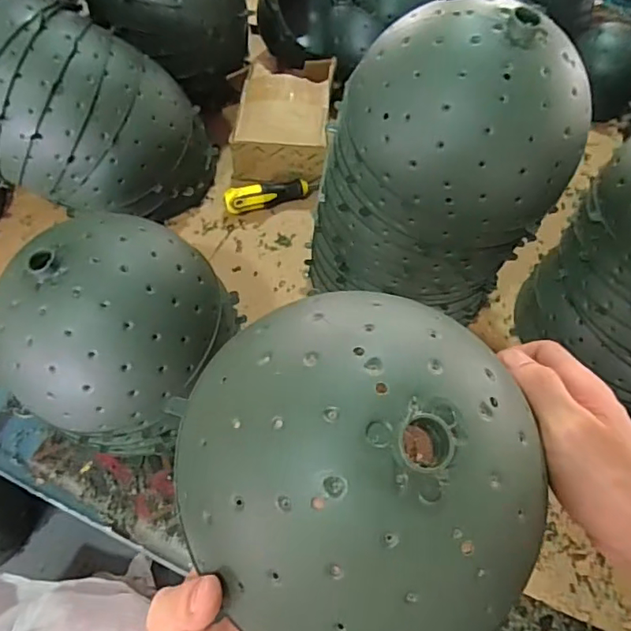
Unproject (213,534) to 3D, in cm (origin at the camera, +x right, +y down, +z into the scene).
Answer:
(-4.6, 9.9, 23.8)

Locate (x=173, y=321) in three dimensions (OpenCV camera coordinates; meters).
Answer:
(-0.117, 0.005, 0.433)

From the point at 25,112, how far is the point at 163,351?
0.302m

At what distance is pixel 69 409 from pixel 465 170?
1.199 feet

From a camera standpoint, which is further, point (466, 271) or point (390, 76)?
point (466, 271)

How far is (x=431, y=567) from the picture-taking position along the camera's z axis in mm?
214

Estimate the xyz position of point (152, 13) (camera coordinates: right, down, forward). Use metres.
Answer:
(-0.196, -0.364, 0.632)

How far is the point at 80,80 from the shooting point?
53.1 centimetres

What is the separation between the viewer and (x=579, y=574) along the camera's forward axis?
47.5cm

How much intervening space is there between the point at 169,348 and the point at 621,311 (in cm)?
40.7

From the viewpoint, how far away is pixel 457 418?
229 mm

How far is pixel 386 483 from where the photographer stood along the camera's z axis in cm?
21.3

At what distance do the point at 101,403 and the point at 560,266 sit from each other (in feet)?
1.499

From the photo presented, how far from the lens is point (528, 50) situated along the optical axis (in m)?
0.374

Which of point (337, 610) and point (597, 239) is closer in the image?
point (337, 610)

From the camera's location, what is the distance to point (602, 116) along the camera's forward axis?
0.852m

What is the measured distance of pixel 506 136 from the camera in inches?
14.75

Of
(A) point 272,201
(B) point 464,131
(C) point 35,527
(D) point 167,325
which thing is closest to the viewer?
(B) point 464,131

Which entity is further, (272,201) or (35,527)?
(35,527)

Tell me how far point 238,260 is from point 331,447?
46.3 centimetres

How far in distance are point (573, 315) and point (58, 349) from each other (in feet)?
1.556

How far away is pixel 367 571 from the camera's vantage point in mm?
211

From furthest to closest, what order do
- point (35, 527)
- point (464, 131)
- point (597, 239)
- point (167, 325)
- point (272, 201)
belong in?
point (35, 527) → point (272, 201) → point (597, 239) → point (167, 325) → point (464, 131)
